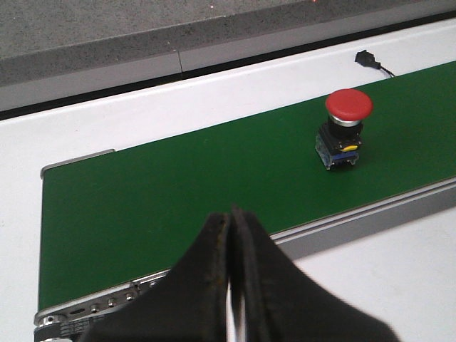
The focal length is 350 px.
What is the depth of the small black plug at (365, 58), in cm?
53.8
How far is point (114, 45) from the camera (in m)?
0.49
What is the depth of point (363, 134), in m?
0.37
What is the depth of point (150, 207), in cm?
33.4
